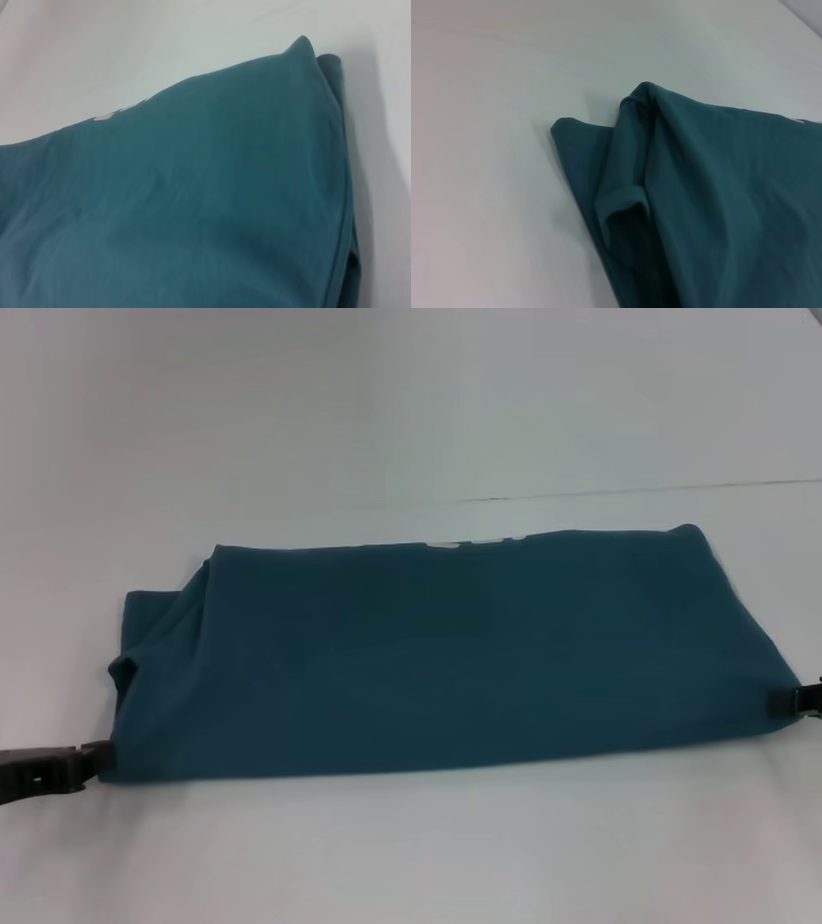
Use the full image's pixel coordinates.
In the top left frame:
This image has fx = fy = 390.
(1) Camera-to-surface at 73,295 range?
Solution: 0.332 m
(2) What's the depth to the shirt located at 193,193?
Solution: 0.308 m
(3) What's the distance to the surface at 309,278 from the camera position?
Solution: 0.221 m
(4) Depth estimate for the surface at 339,27, please.
Solution: 0.318 m
(5) Report the depth value at the surface at 273,51.
Solution: 0.347 m
